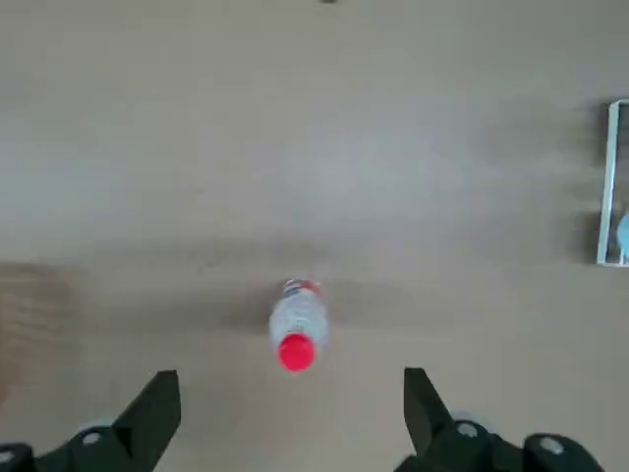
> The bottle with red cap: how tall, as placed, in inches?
8.3
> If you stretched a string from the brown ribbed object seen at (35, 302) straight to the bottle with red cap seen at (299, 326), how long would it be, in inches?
17.0
